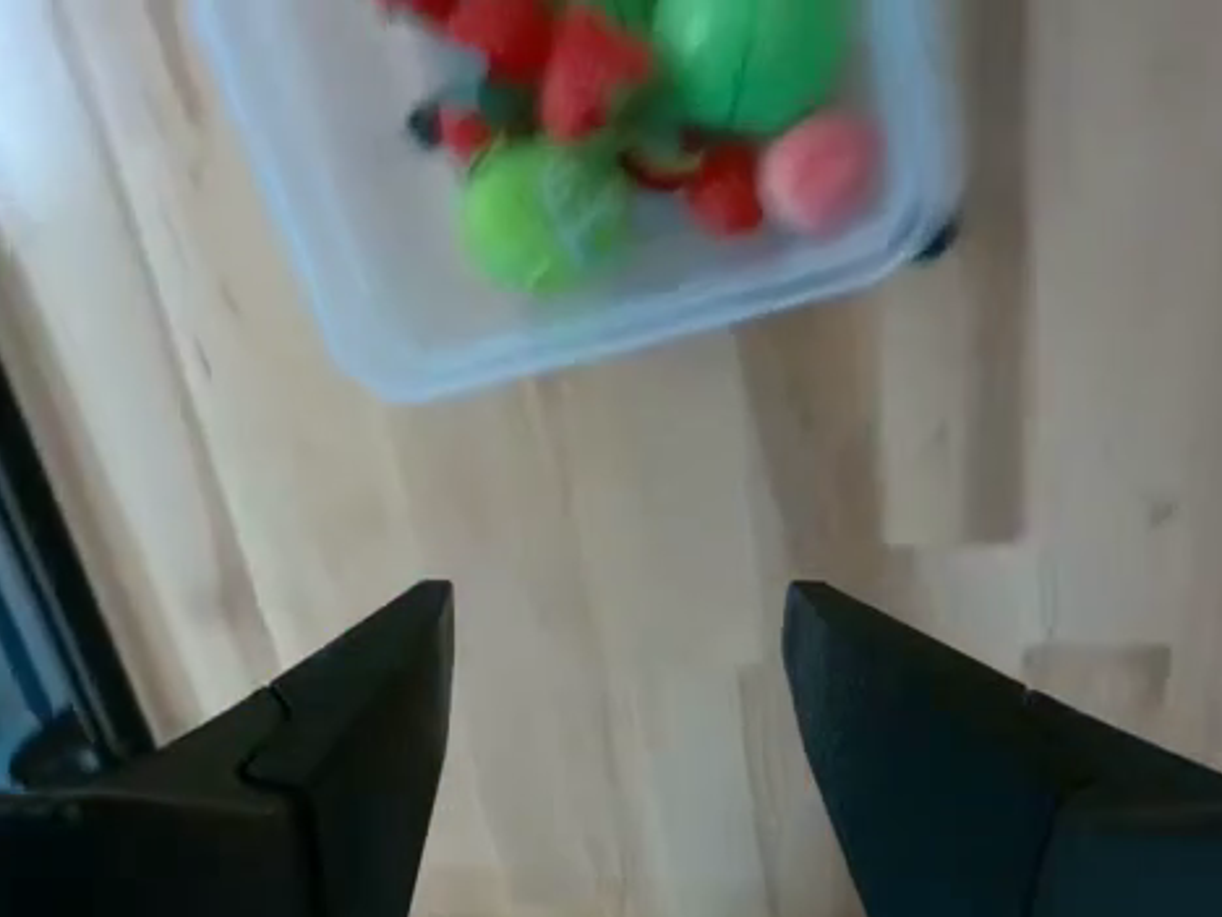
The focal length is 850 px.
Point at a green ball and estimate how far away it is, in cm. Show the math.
Position in the image: (544, 199)
Opposite edges: (463, 219), (627, 219)
Size in pixels = 627 - 463 = 164 px
Real size: about 4.9 cm
Depth = focal length * real size / size in pixels = 850 * 4.9 / 164 = 25.4 cm
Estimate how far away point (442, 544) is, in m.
0.35
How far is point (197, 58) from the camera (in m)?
0.30
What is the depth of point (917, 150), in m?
0.24
